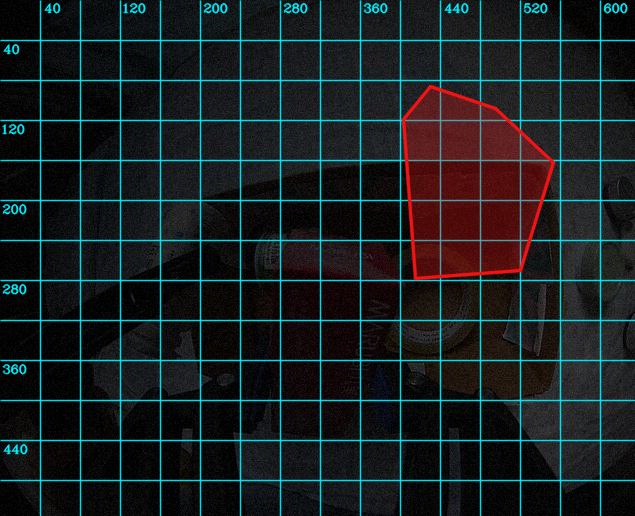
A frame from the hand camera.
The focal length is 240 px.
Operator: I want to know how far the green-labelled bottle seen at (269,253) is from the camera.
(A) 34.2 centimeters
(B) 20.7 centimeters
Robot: B
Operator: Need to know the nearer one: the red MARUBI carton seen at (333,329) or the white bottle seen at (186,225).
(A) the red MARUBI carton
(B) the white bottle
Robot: A
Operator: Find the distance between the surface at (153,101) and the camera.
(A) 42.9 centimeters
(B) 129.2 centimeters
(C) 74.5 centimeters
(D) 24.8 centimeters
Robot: A
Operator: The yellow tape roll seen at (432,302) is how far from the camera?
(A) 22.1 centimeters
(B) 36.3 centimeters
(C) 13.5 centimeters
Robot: A
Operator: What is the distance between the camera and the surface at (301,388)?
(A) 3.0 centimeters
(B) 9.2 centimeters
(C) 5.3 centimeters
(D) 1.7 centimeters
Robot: B
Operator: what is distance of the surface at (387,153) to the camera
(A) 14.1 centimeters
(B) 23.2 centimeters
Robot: B
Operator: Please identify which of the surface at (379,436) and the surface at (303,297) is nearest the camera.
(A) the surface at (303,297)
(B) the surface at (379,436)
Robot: A
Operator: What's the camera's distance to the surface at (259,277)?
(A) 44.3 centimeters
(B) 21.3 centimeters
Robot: B
